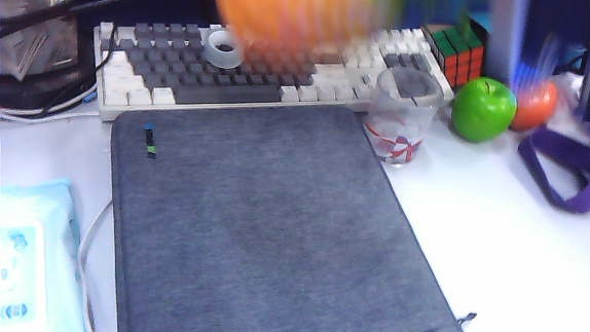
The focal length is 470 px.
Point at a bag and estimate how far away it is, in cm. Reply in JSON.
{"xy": [279, 292], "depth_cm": 40.3}
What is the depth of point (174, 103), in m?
0.514
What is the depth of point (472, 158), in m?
0.618
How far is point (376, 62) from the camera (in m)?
0.628
